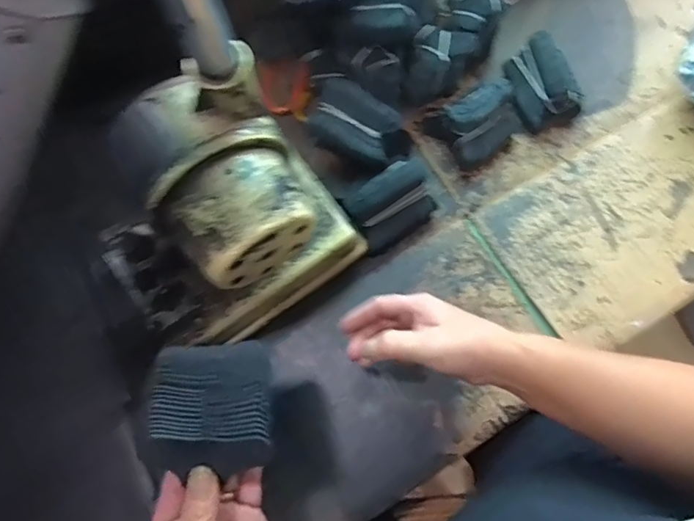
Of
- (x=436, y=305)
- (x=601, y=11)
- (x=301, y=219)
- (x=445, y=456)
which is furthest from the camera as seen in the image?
(x=601, y=11)

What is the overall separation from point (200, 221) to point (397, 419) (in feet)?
0.906

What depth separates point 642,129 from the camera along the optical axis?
572 mm

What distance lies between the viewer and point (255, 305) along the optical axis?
48.0 centimetres

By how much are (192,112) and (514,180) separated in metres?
0.367

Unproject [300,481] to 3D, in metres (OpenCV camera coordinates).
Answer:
(-0.039, 0.196, 0.488)

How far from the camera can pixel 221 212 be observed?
14.26 inches

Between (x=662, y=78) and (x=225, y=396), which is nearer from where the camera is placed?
(x=225, y=396)

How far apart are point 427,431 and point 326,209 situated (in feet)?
0.771

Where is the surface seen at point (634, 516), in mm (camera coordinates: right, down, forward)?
(177, 155, 315)

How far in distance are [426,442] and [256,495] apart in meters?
0.182

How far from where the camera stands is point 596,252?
1.724ft

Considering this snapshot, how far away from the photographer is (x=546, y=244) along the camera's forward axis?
535mm

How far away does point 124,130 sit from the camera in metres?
0.369

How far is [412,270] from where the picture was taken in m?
0.537

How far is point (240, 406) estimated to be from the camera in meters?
0.341

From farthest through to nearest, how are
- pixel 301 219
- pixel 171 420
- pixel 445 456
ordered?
pixel 445 456, pixel 301 219, pixel 171 420

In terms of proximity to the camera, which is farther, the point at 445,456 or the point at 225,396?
the point at 445,456

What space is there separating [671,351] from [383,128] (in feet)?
3.382

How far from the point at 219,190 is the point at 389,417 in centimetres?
28.1

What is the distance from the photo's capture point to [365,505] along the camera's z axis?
488 mm

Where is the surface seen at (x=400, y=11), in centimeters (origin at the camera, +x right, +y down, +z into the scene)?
(5.4, -25.1, 48.4)

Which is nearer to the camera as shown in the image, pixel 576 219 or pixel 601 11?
pixel 576 219
